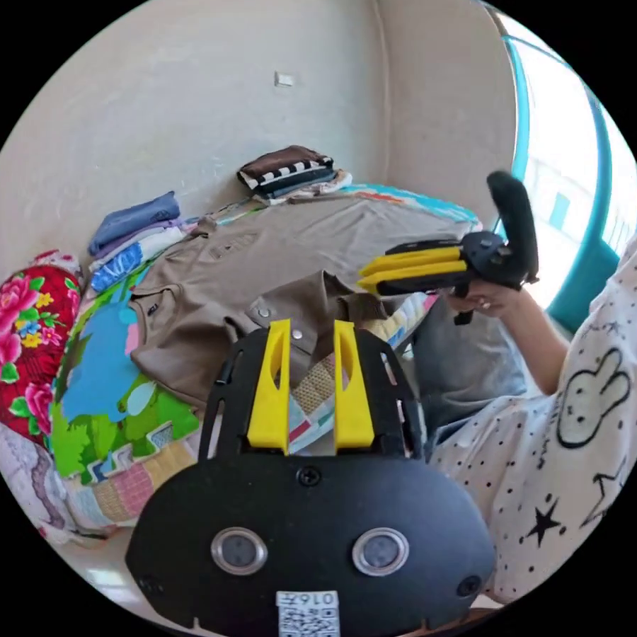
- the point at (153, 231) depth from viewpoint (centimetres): 58.7
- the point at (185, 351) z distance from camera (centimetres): 28.8
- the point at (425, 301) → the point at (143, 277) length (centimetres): 85.0
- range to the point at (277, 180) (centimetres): 77.3
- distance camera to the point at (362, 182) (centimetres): 162.1
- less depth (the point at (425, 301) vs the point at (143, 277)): point at (425, 301)
